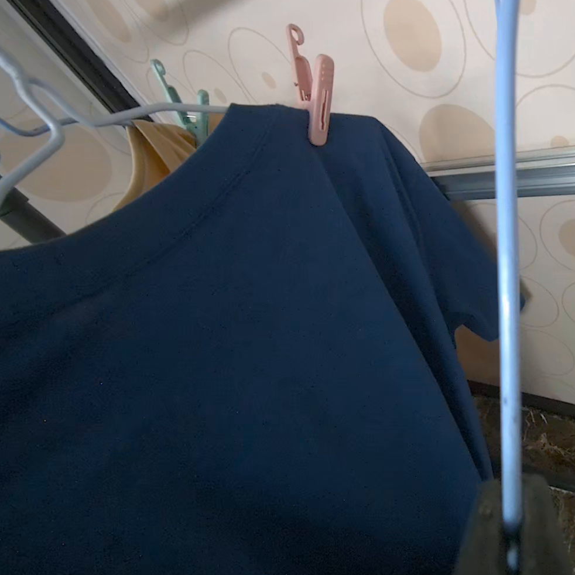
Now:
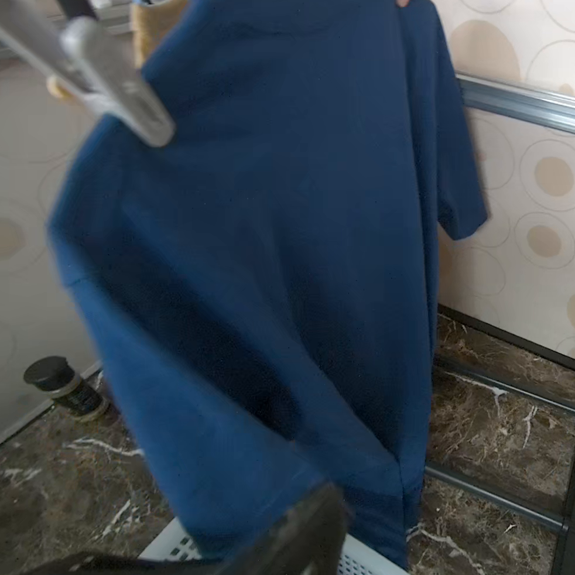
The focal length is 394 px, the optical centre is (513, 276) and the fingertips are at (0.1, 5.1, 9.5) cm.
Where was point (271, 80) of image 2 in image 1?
[103, 347]
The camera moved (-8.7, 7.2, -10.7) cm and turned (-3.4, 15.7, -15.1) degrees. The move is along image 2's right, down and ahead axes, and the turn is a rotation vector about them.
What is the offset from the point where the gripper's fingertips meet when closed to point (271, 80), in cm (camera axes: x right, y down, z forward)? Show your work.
Match in image 1: (103, 347)
Lens distortion: small
Without the rotation = (103, 347) rotated by (3.4, -15.7, 15.1) degrees = (-226, 172)
Parallax in x = -226 − 271 = -497 px
Pixels from centre = -226 − 513 = -739 px
Depth = (focal length × move right − pixels from centre × move ahead) ÷ parallax = (394 × (-8.7) − (-739) × (-10.7)) ÷ (-497) = (-3427.8 − 7907.3) ÷ (-497) = -11335.1 ÷ (-497) = 22.8 cm
Right of the camera ≈ -14.1 cm
Down from the camera ≈ -10.6 cm
Offset = (right, down, depth) − fingertips = (-14.1, -10.6, 22.8) − (0.1, 5.1, 9.5) = (-14.2, -15.7, 13.3) cm
Between the fingers? no
